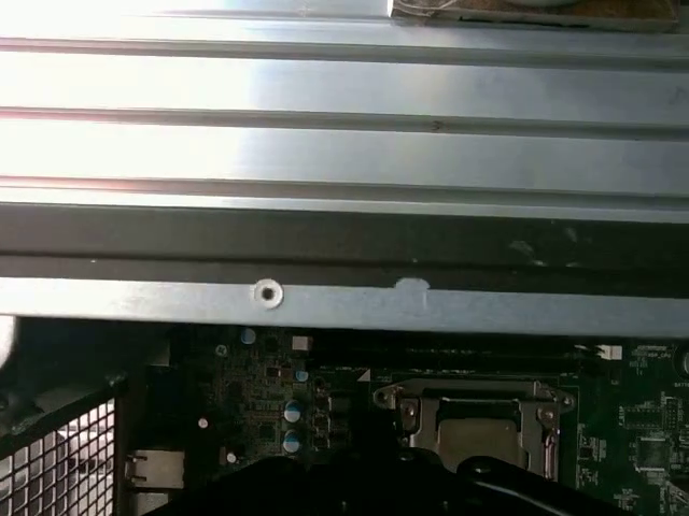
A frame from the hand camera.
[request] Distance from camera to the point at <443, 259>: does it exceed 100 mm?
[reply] No.
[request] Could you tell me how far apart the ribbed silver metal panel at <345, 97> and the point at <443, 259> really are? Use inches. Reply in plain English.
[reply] The distance separating the ribbed silver metal panel at <345, 97> and the point at <443, 259> is roughly 7.8 in.
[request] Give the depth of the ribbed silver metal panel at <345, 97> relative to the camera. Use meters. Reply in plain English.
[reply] The ribbed silver metal panel at <345, 97> appears at a camera distance of 0.243 m.
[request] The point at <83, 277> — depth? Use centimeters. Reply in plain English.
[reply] The point at <83, 277> sits 6.9 cm from the camera.
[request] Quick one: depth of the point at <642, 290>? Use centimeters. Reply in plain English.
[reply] From the viewpoint of this photo, the point at <642, 290> is 6.8 cm away.
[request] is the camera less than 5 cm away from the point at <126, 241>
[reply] No.
